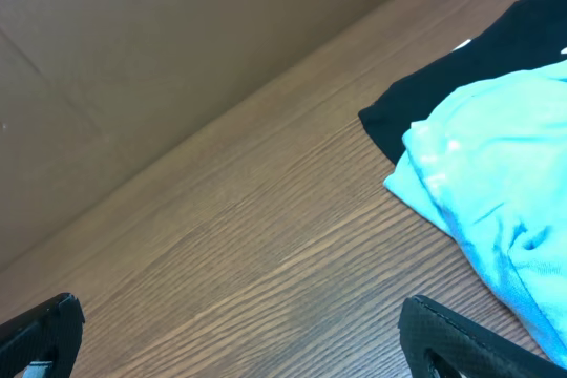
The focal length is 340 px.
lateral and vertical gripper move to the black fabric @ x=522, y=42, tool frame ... right by 28 cm, up by 6 cm
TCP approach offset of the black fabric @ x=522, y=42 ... 30 cm
